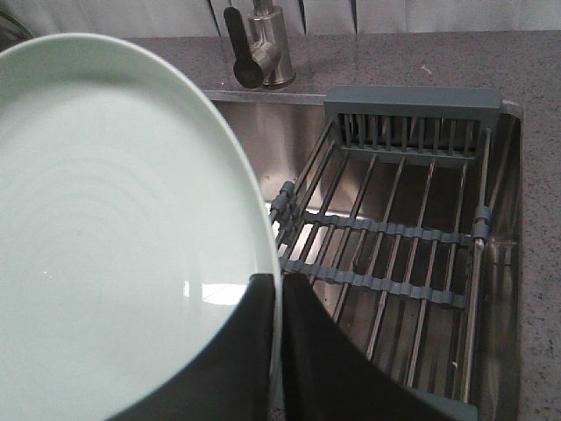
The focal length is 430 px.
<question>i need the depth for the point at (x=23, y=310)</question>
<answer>156mm.</answer>
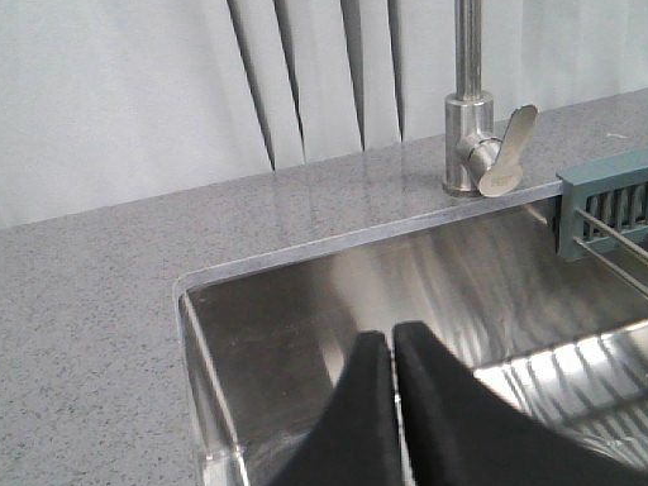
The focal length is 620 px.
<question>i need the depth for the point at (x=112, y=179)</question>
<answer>657mm.</answer>
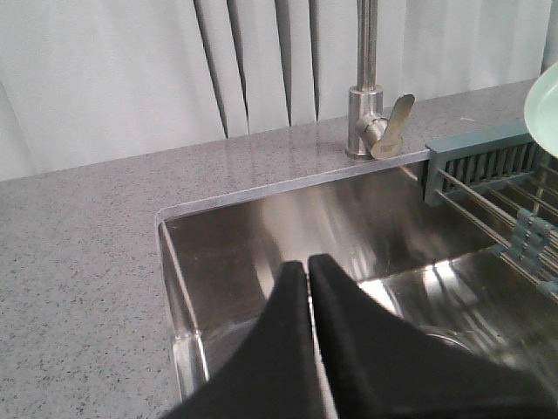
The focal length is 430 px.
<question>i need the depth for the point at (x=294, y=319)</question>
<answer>83mm.</answer>
